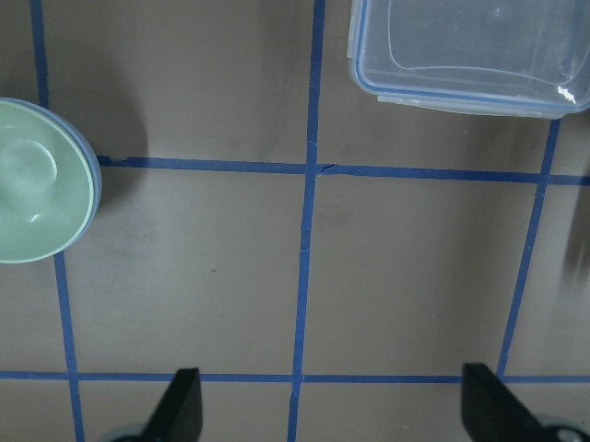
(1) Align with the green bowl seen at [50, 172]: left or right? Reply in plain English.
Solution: Easy: left.
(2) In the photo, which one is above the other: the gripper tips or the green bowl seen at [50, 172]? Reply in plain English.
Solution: The green bowl seen at [50, 172] appears above the gripper tips in the photo.
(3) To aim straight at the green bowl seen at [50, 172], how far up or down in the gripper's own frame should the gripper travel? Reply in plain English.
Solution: That's 0.076 meters up, gripper frame.
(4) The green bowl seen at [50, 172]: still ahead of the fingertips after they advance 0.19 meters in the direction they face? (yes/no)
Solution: Yes.
